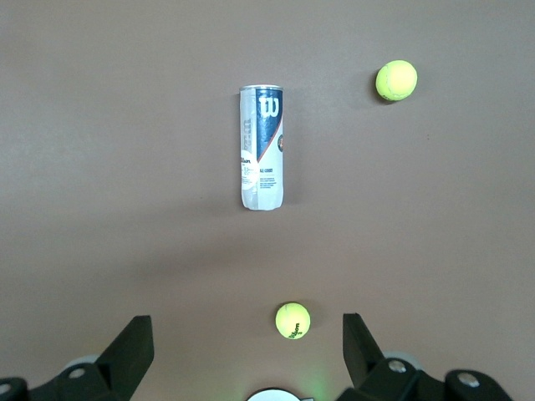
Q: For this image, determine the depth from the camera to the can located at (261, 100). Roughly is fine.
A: Approximately 53cm.
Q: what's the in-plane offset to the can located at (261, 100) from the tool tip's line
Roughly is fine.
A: Just 0cm right and 18cm up.
